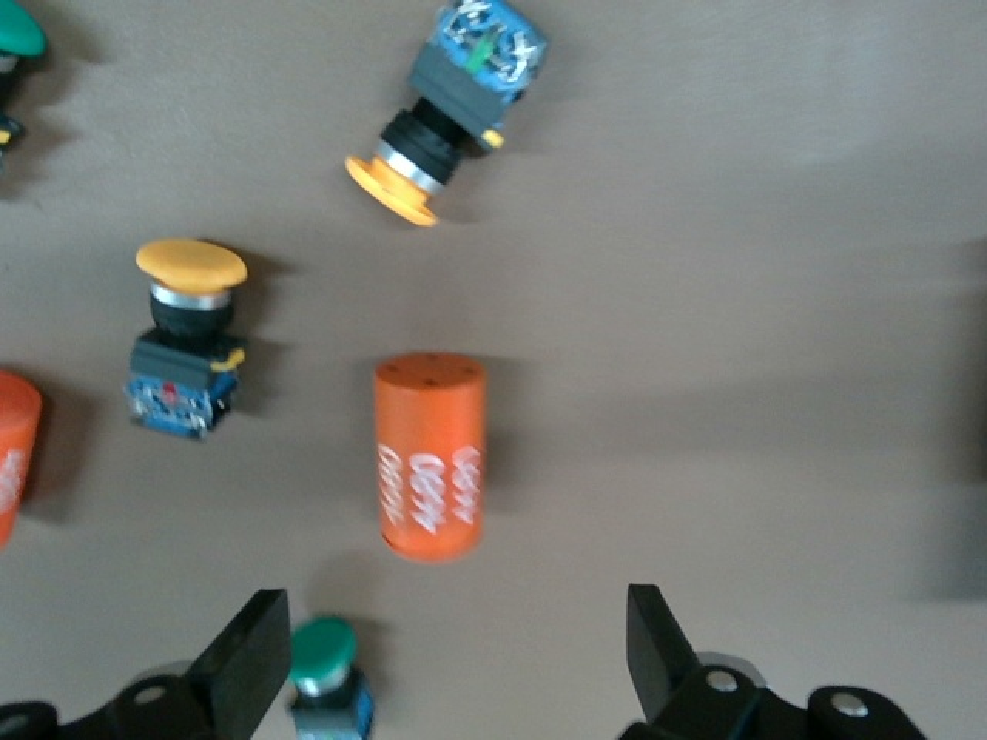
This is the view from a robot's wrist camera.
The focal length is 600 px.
Farther one, the orange cylinder at pixel (429,393) or the green button at pixel (324,643)?

the green button

